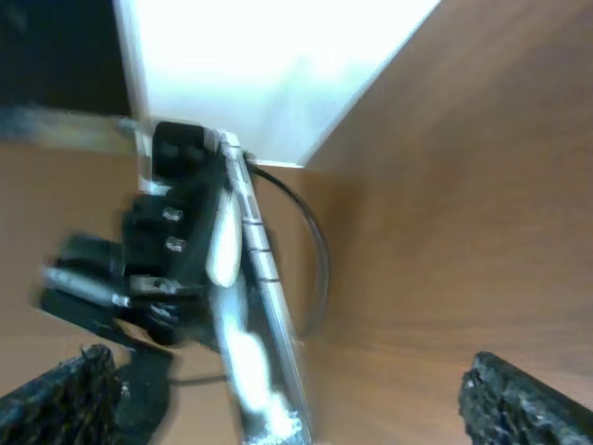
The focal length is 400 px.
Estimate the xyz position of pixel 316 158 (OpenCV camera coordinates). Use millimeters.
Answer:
(45, -141, 892)

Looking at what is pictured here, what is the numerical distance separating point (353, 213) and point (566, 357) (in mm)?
417

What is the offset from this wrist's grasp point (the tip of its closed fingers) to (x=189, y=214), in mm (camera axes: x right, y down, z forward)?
(-62, -39, 138)

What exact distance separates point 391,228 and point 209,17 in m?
0.372

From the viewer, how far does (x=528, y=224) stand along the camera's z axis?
34.3cm

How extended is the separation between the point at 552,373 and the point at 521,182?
15.9 cm

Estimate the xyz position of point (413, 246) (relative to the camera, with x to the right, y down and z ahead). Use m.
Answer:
(0.148, 0.030, 0.508)

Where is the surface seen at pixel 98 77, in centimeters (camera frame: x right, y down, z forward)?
(-42.9, -31.5, 86.1)

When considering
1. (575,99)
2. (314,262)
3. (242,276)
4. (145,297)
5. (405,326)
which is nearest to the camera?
(242,276)

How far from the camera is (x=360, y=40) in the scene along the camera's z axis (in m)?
0.563

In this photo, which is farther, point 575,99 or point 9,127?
point 9,127

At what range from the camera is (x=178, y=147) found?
0.925ft

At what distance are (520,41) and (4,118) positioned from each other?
1.071 metres

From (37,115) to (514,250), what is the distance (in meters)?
1.027

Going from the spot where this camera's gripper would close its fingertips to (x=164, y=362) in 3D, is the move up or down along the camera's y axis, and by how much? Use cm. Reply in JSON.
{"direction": "down", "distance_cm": 6.6}

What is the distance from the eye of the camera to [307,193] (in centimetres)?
93.6

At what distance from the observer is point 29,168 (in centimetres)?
88.2

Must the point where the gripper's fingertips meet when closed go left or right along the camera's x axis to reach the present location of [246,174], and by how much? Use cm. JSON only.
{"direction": "left", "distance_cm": 2.6}

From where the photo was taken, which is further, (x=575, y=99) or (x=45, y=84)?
(x=45, y=84)

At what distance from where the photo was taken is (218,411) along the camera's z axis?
0.810 metres

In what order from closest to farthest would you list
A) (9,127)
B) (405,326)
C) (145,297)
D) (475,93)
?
(145,297) → (475,93) → (405,326) → (9,127)

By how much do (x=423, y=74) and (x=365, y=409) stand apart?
0.483 m

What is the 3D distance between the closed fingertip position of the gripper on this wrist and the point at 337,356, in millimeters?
654

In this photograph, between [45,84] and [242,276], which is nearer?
[242,276]

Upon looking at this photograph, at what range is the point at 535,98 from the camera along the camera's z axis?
34.4 centimetres

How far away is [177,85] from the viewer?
0.673m

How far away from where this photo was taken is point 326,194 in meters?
0.819
